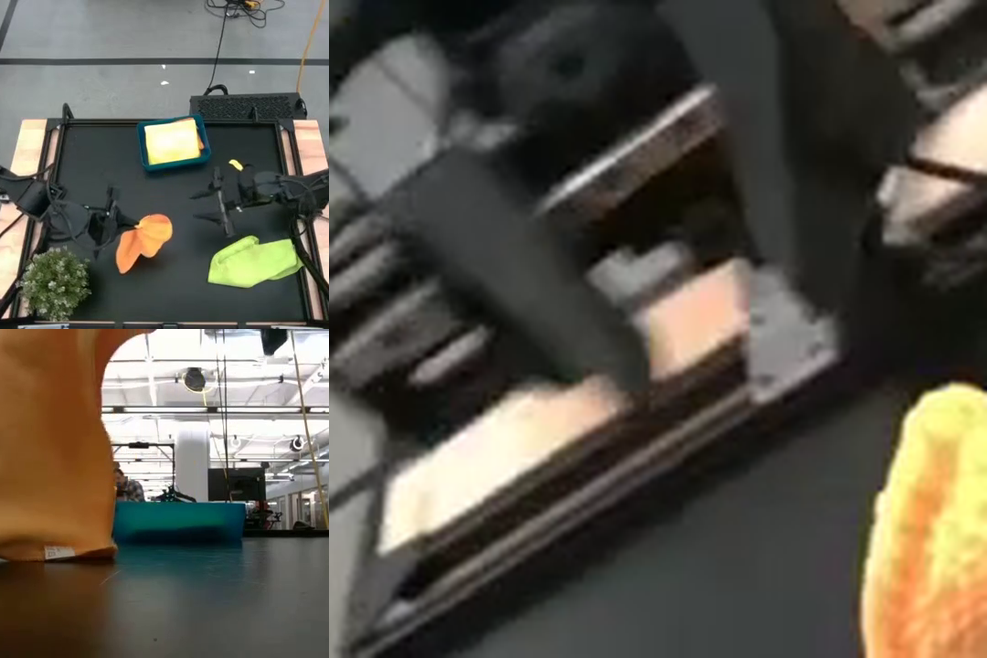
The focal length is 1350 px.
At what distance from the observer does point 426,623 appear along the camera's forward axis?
797 millimetres

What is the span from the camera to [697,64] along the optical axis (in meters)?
0.287

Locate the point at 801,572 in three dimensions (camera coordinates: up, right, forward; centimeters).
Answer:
(-11.4, 6.6, 63.2)

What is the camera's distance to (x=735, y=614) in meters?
0.645

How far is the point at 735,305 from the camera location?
2.625 ft

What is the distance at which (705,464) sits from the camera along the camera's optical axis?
73.4cm

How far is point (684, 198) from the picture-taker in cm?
32.6

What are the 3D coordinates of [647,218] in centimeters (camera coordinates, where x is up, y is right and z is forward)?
(2.5, -0.1, 32.8)

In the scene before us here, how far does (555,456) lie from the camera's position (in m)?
0.822

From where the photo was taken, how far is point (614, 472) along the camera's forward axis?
774mm

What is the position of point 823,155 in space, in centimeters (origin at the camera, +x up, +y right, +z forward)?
(3.5, 3.4, 28.1)

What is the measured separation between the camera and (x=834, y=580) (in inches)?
24.09
